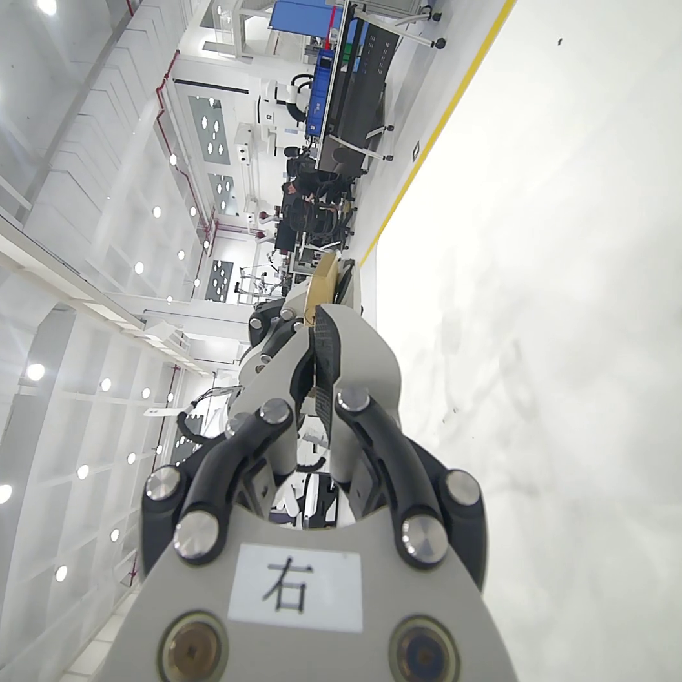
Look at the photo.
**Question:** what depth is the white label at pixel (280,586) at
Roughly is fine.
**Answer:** Roughly 5 cm from the viewpoint.

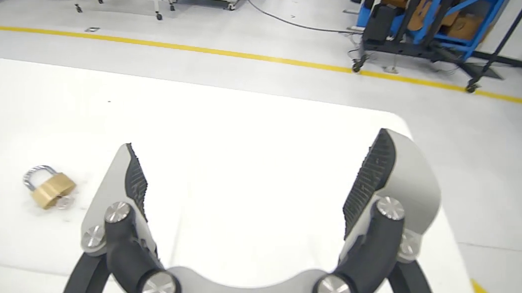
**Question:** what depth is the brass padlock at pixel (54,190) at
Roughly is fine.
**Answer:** Roughly 30 cm from the viewpoint.

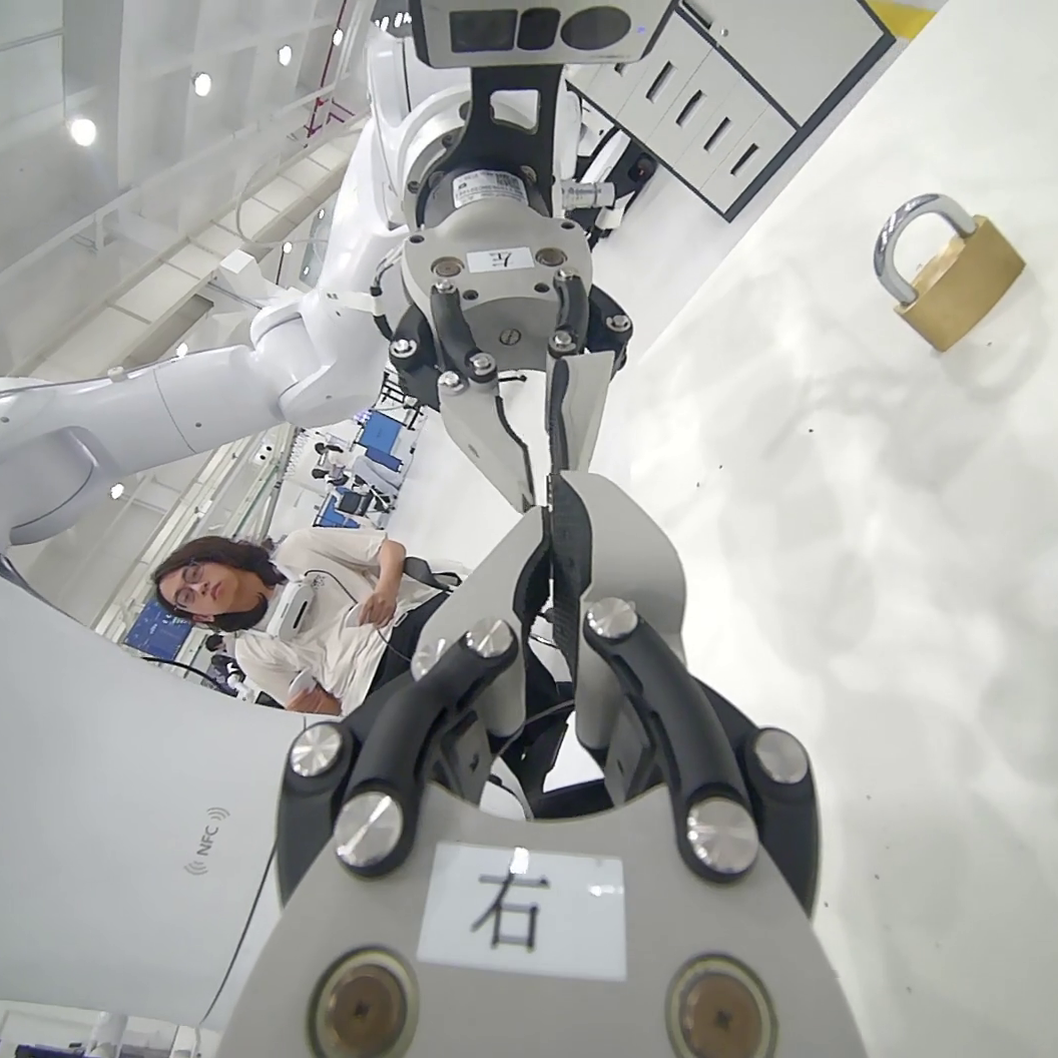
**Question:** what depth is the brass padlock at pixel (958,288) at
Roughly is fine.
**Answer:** Roughly 18 cm from the viewpoint.

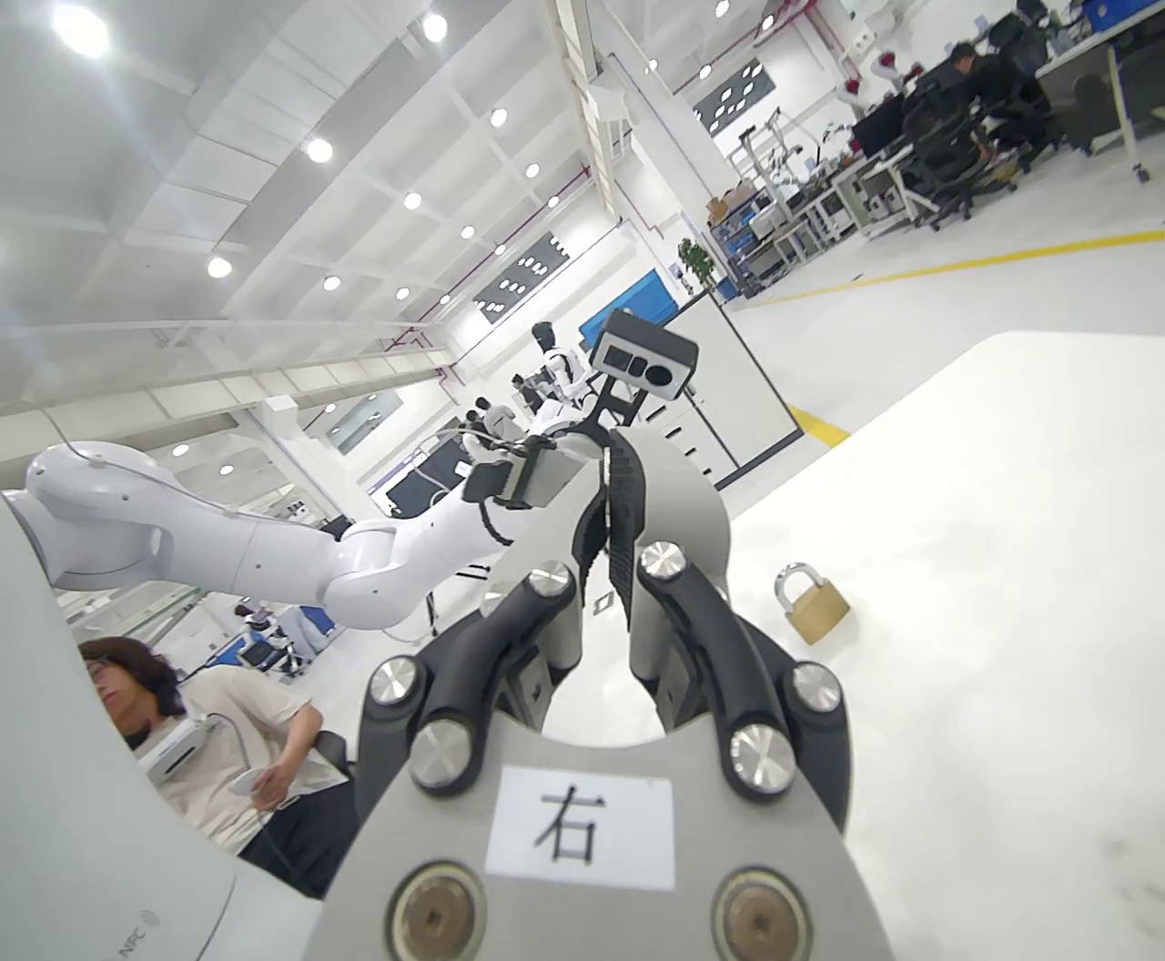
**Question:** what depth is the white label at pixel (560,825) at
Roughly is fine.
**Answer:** Roughly 5 cm from the viewpoint.

